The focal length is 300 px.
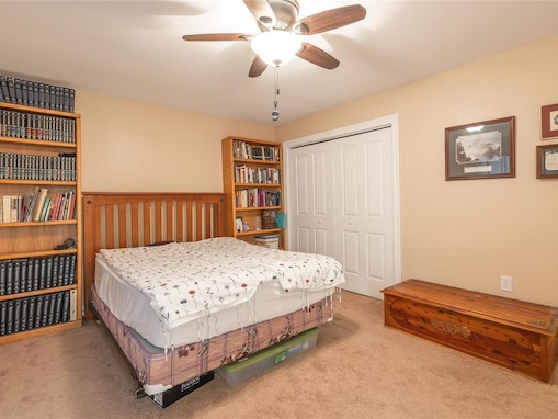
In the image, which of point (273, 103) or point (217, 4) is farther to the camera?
point (273, 103)

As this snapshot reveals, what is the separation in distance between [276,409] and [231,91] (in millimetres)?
2819

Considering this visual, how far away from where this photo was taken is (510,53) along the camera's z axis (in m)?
2.27

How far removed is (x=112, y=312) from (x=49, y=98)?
2.12 metres

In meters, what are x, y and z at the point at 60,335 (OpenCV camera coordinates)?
(-1.90, 1.10, 2.70)

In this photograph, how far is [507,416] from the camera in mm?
1499

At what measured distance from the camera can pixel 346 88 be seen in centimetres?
310

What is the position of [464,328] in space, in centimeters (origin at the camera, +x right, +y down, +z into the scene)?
(136, 87, 213)

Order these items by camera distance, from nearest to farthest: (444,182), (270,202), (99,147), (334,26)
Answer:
(334,26)
(444,182)
(99,147)
(270,202)

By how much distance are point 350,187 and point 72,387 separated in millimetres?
3087

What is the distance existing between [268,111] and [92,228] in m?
2.40

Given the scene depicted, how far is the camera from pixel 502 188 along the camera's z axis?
7.72 feet

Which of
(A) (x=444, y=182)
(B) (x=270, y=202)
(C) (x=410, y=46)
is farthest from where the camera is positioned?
(B) (x=270, y=202)

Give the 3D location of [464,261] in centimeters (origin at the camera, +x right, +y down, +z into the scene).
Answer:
(166, 47, 260)

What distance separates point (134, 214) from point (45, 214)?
2.49 feet

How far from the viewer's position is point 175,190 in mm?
3765

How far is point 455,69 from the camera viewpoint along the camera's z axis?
2598mm

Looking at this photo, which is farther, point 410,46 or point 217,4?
point 410,46

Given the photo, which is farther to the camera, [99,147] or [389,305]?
[99,147]

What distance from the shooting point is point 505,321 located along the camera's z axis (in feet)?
6.26

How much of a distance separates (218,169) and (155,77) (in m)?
1.51

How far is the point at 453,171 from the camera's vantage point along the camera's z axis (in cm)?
265

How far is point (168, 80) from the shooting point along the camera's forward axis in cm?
286
